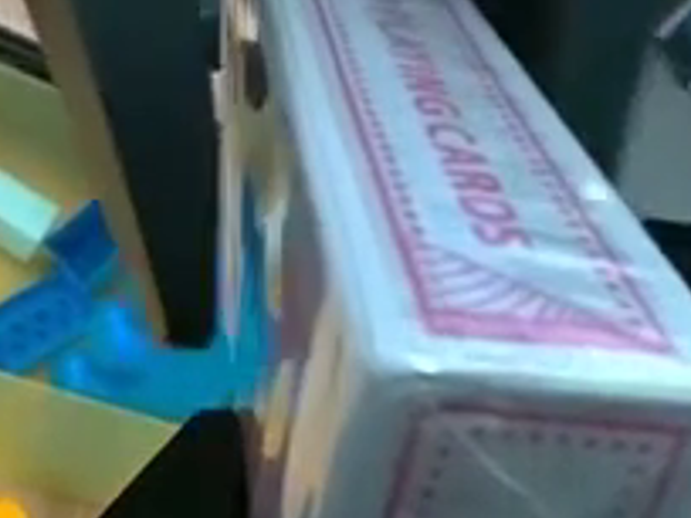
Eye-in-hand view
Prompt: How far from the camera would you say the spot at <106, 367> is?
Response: 40.3 cm

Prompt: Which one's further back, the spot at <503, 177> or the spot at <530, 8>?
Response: the spot at <530, 8>

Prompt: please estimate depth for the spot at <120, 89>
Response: 8.1 cm

